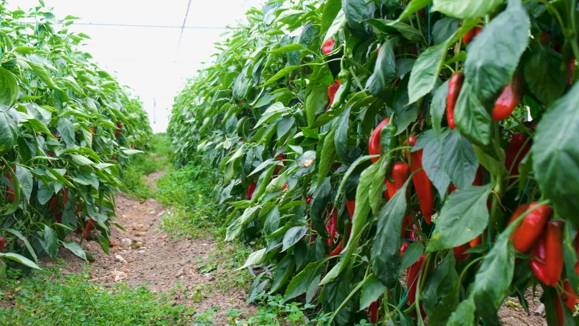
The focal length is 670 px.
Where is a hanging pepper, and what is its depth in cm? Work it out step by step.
Location: (421, 181)
Edge pixels: (410, 136), (430, 223)
Size in pixels = √((430 − 410)² + (223 − 136)²) = 89 px
True size ≈ 15.6 cm
Distance from the camera = focal length × true size / size in pixels = 670 × 15.6 / 89 = 117.4 cm
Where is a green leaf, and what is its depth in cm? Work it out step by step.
Location: (388, 238)
Edge pixels: (382, 282), (409, 178)
Size in pixels = √((409 − 382)² + (282 − 178)²) = 107 px
True size ≈ 18.5 cm
Distance from the camera = focal length × true size / size in pixels = 670 × 18.5 / 107 = 115.8 cm
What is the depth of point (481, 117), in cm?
86.9
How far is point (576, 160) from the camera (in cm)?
74.9
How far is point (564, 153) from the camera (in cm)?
75.2
